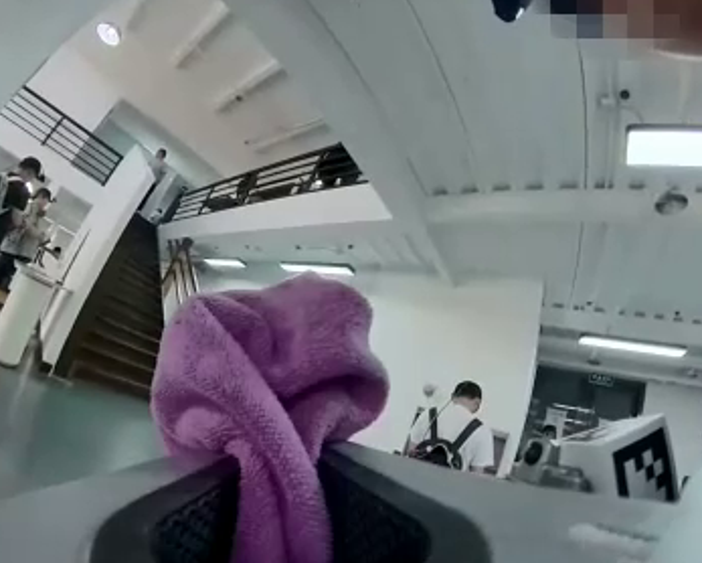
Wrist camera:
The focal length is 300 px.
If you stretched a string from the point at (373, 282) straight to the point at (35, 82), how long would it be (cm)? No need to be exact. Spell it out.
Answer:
seven hundred eighteen centimetres
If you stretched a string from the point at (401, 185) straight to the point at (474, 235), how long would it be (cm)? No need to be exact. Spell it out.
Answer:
ninety-eight centimetres
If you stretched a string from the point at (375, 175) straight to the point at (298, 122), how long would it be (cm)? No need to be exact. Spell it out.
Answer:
five hundred twenty-two centimetres
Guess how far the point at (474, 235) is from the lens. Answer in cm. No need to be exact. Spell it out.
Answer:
two hundred eighty centimetres
